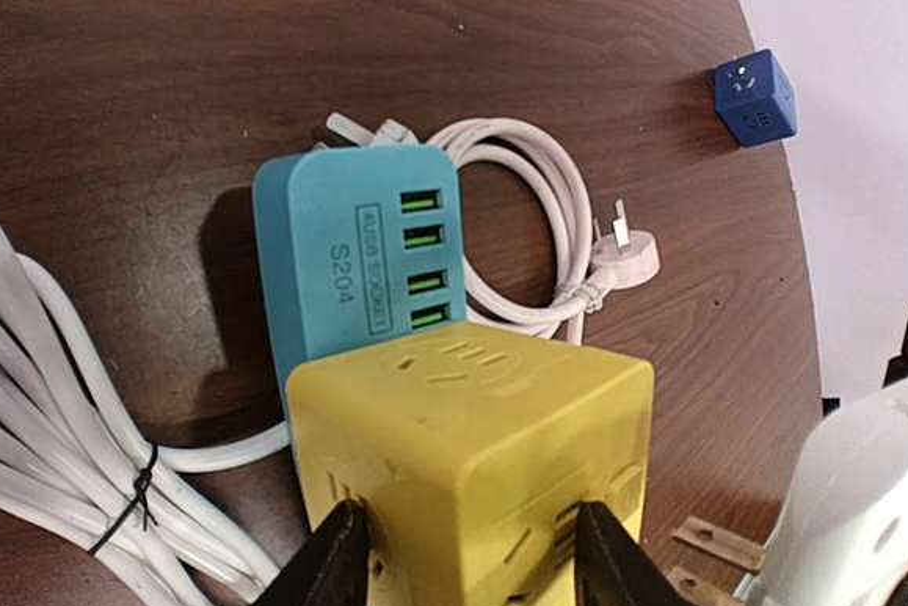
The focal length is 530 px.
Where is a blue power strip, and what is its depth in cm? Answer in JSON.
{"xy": [361, 272], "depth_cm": 12.9}
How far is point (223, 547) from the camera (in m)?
0.131
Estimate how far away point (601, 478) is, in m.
0.098
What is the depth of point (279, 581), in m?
0.063
